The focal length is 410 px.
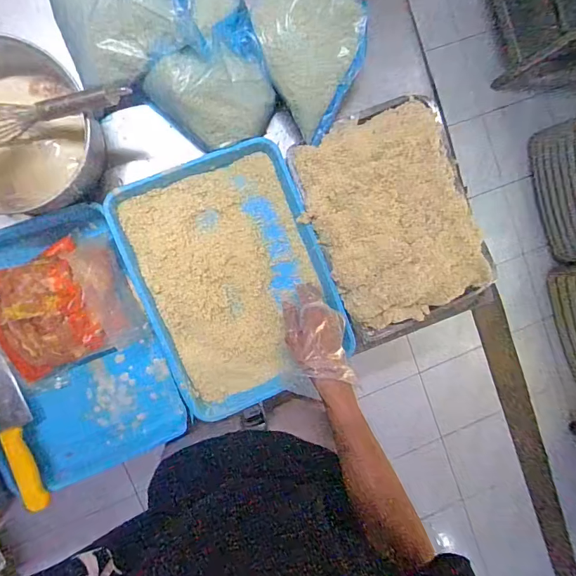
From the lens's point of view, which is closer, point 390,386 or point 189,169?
point 189,169

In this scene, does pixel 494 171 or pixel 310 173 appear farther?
pixel 494 171

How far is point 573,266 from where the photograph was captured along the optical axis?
147.8 cm

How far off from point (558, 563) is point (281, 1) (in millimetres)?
2036

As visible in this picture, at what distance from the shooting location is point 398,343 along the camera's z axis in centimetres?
163.7

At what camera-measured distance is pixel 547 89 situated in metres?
1.418

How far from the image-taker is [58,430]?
2.233ft

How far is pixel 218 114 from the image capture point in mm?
647

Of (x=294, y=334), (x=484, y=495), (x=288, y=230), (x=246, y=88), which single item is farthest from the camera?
(x=484, y=495)

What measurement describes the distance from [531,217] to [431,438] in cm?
97.1

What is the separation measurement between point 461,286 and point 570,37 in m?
1.123

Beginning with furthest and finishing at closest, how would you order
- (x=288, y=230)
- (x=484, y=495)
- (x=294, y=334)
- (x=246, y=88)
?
(x=484, y=495) > (x=288, y=230) > (x=246, y=88) > (x=294, y=334)

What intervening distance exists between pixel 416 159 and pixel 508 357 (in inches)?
49.23

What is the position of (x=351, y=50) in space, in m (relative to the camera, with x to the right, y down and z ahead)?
(0.099, -0.369, 0.634)

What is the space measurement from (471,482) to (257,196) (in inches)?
58.93

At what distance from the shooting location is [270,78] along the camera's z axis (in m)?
0.655

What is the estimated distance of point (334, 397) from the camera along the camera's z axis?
54.1 cm

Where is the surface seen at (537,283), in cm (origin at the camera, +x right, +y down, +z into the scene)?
(97.0, -1.8, 158.8)

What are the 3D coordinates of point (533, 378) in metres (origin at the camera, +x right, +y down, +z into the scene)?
(0.960, 0.356, 1.599)

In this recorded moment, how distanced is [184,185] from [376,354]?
1.207m

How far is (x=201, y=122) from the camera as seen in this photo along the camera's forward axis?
0.645 metres

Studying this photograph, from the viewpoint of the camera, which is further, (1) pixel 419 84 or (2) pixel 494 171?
(2) pixel 494 171

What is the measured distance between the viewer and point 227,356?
707mm
